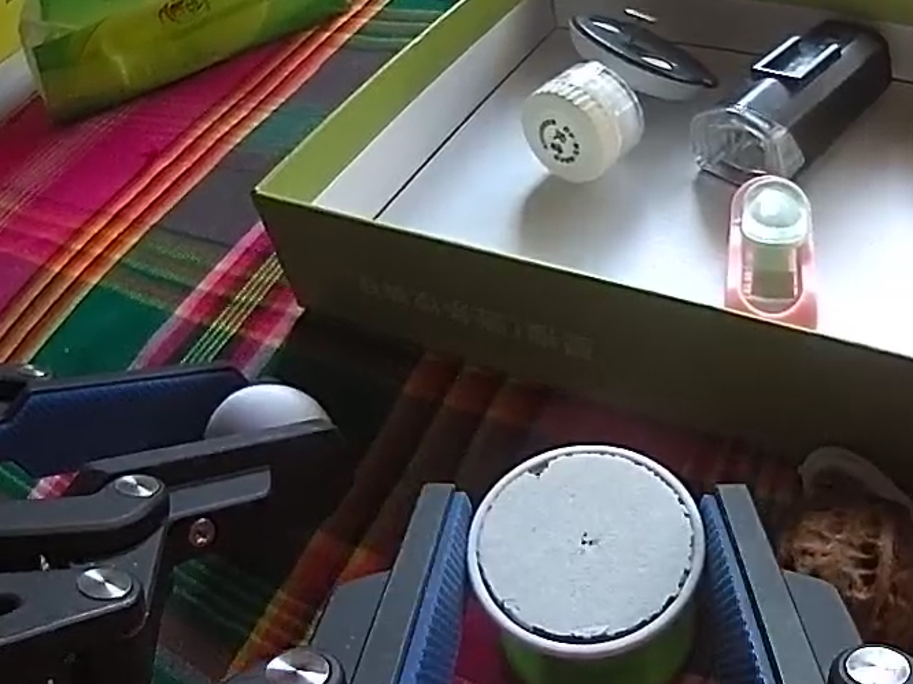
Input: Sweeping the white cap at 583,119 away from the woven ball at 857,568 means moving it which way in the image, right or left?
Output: left
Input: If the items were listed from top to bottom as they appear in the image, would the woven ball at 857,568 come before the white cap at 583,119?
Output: no
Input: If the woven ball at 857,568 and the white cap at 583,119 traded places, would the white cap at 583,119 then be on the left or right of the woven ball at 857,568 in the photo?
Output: right
